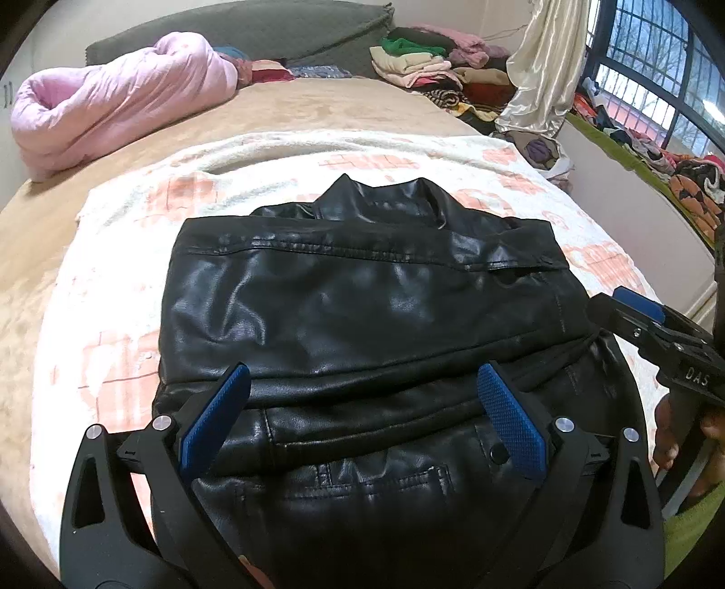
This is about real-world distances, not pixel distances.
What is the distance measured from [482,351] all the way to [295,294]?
0.475 ft

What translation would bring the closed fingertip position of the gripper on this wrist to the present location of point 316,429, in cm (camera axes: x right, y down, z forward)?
(-2.6, 4.7, 1.6)

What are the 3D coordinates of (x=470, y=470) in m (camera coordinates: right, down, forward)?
(0.072, 0.120, 0.146)

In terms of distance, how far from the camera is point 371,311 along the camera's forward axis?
0.201 m

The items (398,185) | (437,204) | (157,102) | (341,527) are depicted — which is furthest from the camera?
(157,102)

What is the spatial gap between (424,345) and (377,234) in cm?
10.5

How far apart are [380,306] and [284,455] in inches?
4.83

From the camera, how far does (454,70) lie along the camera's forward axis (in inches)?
48.05

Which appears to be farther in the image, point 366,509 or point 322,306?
point 322,306

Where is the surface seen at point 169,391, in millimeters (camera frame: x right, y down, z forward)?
(-121, 64, 136)

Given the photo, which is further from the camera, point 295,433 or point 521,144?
point 521,144

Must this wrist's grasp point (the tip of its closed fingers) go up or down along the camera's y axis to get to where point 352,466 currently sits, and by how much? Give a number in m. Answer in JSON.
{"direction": "down", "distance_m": 0.075}

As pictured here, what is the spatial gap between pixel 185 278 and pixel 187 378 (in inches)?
3.34

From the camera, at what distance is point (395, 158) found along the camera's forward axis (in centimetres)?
47.7

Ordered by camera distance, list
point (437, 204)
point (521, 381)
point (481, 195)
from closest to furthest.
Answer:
point (521, 381)
point (437, 204)
point (481, 195)

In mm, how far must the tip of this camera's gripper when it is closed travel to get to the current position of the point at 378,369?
44

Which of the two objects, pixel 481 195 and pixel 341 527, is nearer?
pixel 341 527

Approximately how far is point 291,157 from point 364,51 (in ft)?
5.458

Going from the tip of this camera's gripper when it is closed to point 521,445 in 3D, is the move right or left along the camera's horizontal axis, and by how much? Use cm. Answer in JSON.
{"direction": "right", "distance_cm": 5.0}

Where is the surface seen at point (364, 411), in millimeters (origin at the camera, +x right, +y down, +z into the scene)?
(2, 75, 161)

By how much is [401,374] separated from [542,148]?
5.534 ft

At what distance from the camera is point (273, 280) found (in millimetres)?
196

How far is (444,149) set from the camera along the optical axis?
0.559 metres

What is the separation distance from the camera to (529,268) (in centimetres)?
25.1

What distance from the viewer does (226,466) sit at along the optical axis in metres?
0.124

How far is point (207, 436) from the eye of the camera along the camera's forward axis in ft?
0.231

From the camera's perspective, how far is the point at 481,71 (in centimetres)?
121.4
